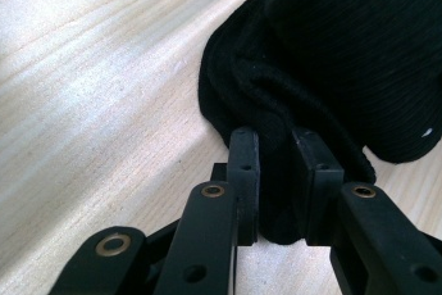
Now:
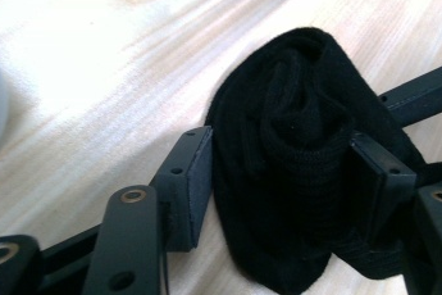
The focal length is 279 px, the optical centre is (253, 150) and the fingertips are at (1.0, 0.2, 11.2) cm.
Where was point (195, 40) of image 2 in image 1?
[169, 0]
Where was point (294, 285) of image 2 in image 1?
[283, 234]
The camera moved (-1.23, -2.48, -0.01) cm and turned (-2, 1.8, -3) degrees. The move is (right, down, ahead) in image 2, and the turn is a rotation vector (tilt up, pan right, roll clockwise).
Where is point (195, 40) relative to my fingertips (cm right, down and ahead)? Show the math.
Match in image 1: (169, 0)
Lens distortion: small
Without the rotation = (169, 0) rotated by (2, -1.8, 3) degrees = (166, -19)
Shift in y = -19 - 40 = -59 px
Pixels from centre = -19 - 150 = -169 px
Depth = (focal length * move down - pixels from centre * move ahead) / shift = (279 * (-2.48) - (-169) * (-0.01)) / (-59) = (-691.92 - 1.69) / (-59) = -693.61 / (-59) = 11.8 cm
Right of the camera = (x - centre x) * depth / focal length = (195 - 253) * 11.8 / 279 = -2.5 cm
Down from the camera = (y - centre y) * depth / focal length = (40 - 150) * 11.8 / 279 = -4.7 cm
Offset = (right, down, depth) - fingertips = (-2.5, -4.7, 11.8) - (1.0, 0.2, 11.2) = (-3.5, -4.9, 0.6) cm
If I closed now, would that point be between the fingertips? no
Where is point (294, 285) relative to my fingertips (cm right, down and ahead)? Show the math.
Match in image 1: (283, 234)
Lens distortion: small
Without the rotation = (283, 234) rotated by (2, -1.8, 3) degrees = (270, 224)
Shift in y = 224 - 285 = -61 px
Pixels from centre = 224 - 150 = 74 px
Depth = (focal length * move down - pixels from centre * move ahead) / shift = (279 * (-2.48) - 74 * (-0.01)) / (-61) = (-691.92 - (-0.74)) / (-61) = -691.18 / (-61) = 11.3 cm
Right of the camera = (x - centre x) * depth / focal length = (294 - 253) * 11.3 / 279 = 1.7 cm
Down from the camera = (y - centre y) * depth / focal length = (285 - 150) * 11.3 / 279 = 5.5 cm
Offset = (right, down, depth) - fingertips = (1.7, 5.5, 11.3) - (1.0, 0.2, 11.2) = (0.7, 5.3, 0.1) cm
If I closed now, would that point be between the fingertips? no
